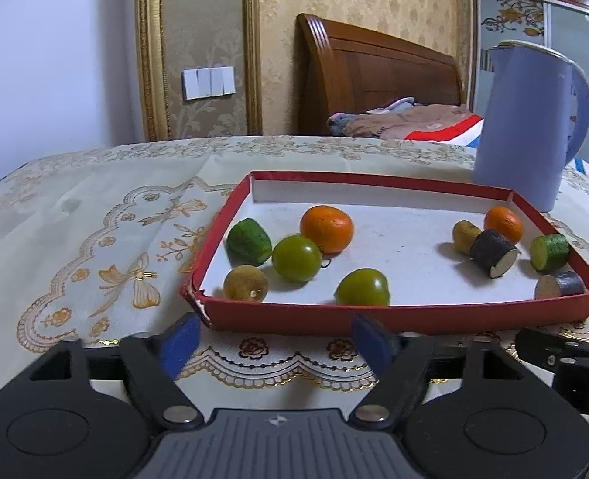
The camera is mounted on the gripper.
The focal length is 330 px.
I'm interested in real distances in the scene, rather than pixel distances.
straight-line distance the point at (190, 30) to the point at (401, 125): 79.8 centimetres
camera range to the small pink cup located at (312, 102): not in view
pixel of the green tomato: (362, 287)
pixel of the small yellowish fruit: (245, 283)
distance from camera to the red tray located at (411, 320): 17.9 centimetres
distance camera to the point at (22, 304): 19.6 centimetres
